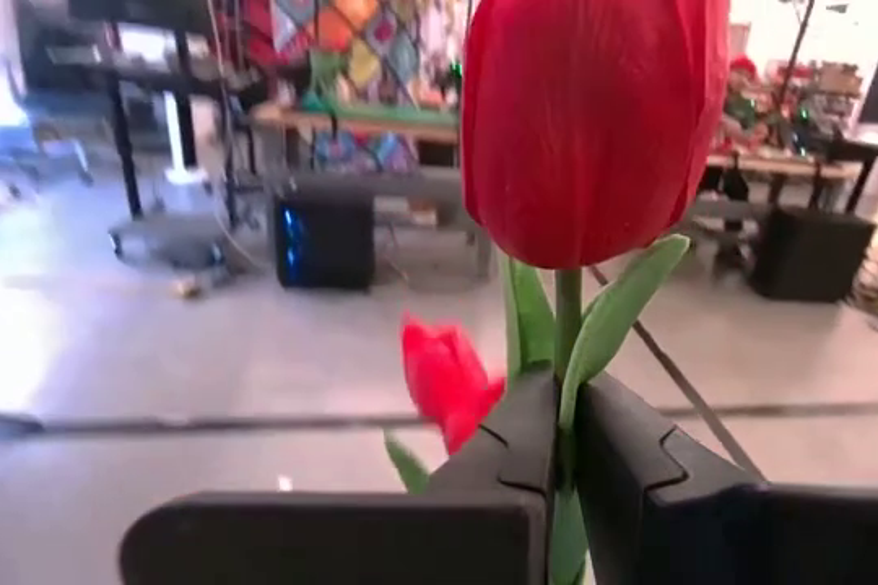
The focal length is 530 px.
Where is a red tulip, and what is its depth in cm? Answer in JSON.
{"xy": [595, 82], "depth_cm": 8.0}
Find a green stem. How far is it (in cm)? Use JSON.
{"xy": [569, 277], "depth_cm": 10.0}
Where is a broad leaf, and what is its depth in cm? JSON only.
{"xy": [617, 307], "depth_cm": 9.8}
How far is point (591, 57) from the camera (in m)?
0.079
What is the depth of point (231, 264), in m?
2.891
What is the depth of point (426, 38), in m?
4.549
